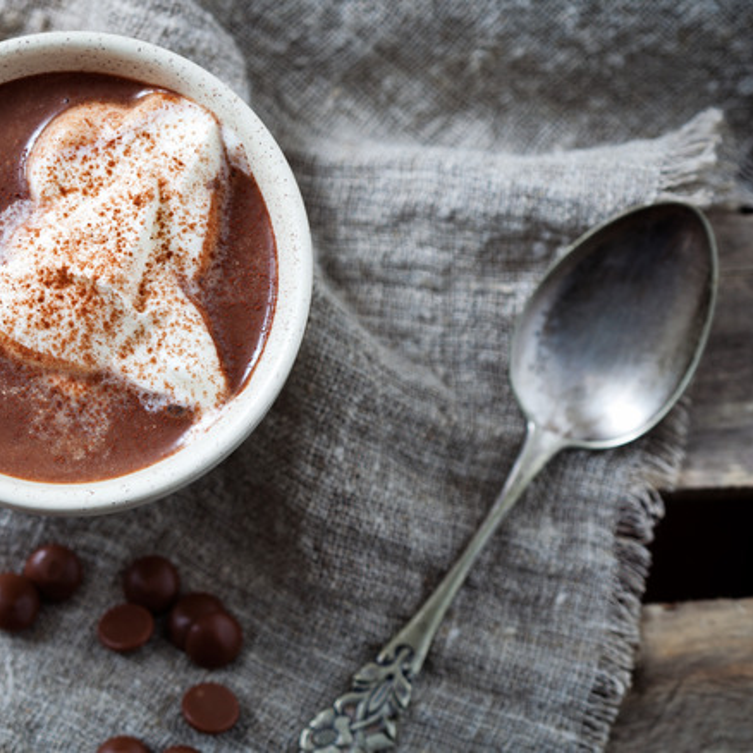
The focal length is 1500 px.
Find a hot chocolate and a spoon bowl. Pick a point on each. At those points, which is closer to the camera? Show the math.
Hot chocolate: at (69, 277), depth ≈ 27.6 cm
Spoon bowl: at (618, 327), depth ≈ 35.2 cm
Depths: 27.6 < 35.2
Closer: hot chocolate
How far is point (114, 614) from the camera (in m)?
0.341
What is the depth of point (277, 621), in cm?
35.0
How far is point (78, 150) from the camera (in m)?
0.286
